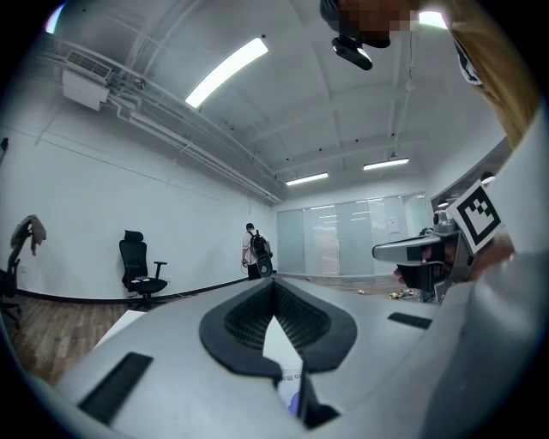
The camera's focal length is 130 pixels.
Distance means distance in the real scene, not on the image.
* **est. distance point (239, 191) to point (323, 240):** 3.04 m
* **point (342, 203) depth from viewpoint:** 3.93 m
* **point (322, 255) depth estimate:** 3.94 m
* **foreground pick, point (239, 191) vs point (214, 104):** point (214, 104)
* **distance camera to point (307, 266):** 4.12 m
